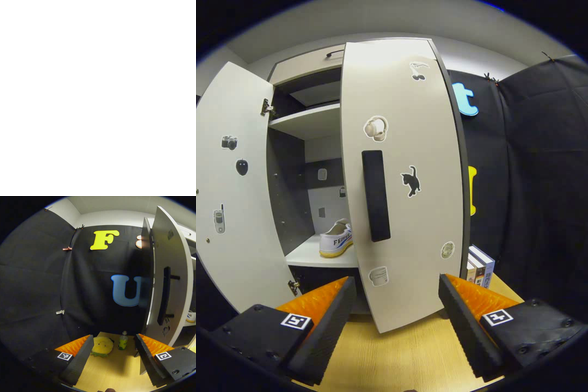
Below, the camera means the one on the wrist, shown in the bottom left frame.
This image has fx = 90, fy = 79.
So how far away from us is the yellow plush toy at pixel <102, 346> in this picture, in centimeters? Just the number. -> 46.3
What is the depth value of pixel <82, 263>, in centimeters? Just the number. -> 78.3
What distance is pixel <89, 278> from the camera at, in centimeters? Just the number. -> 78.0
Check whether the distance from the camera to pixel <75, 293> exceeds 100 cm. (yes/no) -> no
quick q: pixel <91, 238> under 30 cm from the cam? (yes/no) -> no
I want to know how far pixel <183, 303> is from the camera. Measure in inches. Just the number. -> 4.2
